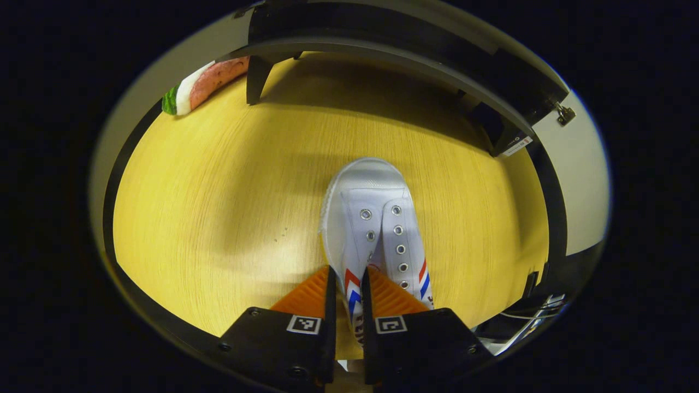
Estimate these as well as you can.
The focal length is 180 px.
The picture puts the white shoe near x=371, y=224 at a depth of 14 cm.
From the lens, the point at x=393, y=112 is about 24 cm away.
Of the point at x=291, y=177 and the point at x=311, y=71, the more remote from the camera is the point at x=311, y=71.
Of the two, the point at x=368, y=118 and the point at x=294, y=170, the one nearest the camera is the point at x=294, y=170.
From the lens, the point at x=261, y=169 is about 18 cm away.
